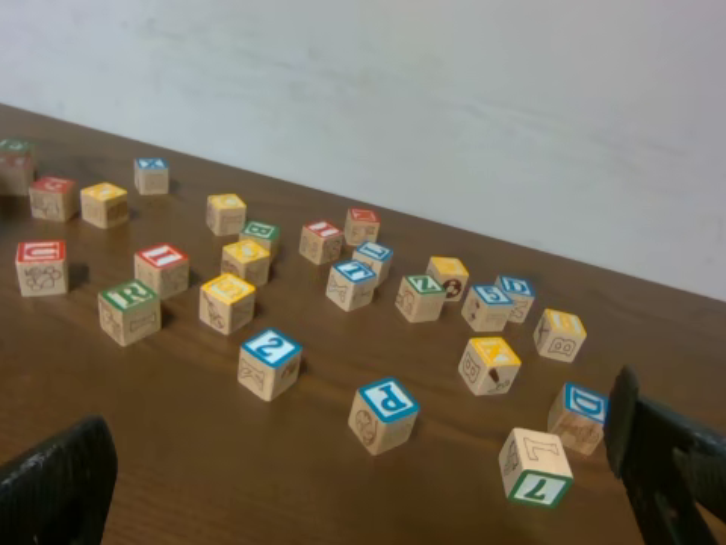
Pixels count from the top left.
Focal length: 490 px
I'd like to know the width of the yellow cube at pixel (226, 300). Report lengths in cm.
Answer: 4.2 centimeters
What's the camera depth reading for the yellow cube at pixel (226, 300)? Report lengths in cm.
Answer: 35.3 centimeters
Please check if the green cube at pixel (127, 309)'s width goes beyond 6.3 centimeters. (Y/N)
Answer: N
